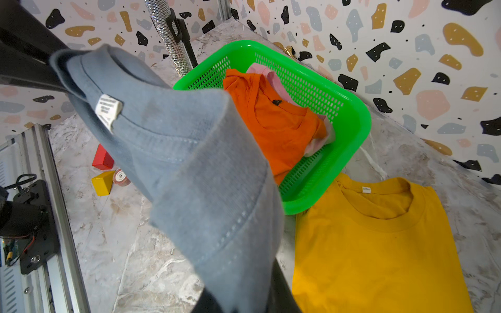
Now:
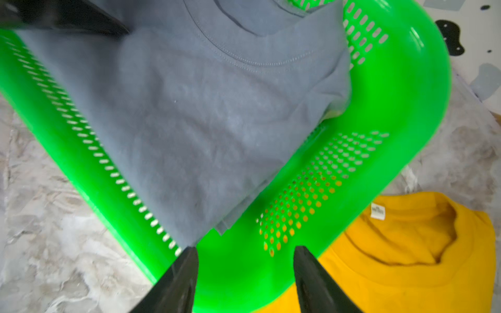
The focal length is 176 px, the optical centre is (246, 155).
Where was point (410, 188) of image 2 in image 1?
[384, 178]
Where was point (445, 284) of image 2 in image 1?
[417, 226]
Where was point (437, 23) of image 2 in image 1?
[374, 99]
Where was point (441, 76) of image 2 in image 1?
[365, 114]
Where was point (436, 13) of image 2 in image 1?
[372, 95]
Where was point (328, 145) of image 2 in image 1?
[329, 154]
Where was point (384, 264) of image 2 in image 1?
[377, 218]
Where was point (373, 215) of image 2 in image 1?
[363, 191]
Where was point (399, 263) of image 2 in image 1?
[386, 217]
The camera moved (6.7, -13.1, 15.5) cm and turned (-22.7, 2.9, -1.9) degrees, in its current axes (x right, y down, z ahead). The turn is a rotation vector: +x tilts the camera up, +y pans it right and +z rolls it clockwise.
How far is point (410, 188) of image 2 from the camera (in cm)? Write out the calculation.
Match in image 1: (384, 178)
Lens distortion: small
With the camera's turn undone = (384, 178) rotated by (22.7, -2.9, 1.9) degrees = (373, 112)
Shift in y = 112 - 188 = -76 px
Pixels from centre = 112 - 155 = -43 px
Depth = (focal length × move down - pixels from centre × move ahead) / shift = (176 × (-13.1) - (-43) × 15.5) / (-76) = (-2305.6 - (-666.5)) / (-76) = -1639.1 / (-76) = 21.6 cm
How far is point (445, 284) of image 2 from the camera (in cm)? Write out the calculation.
Match in image 1: (417, 226)
Lens distortion: small, but non-square pixels can throw off triangulation
Estimated depth ≈ 18.2 cm
